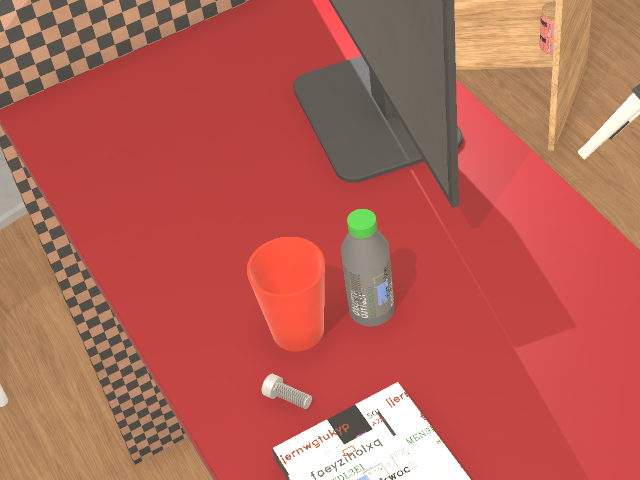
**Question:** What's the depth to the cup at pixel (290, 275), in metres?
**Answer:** 1.32 meters

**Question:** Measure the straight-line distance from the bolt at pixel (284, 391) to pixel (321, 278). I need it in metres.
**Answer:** 0.13 meters

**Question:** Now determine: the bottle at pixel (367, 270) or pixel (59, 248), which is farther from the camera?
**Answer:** Pixel (59, 248)

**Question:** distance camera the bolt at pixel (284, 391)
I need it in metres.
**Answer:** 1.27 meters

